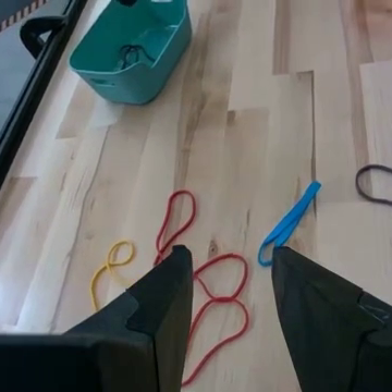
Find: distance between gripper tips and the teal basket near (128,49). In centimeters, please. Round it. About 43 centimeters straight-line.
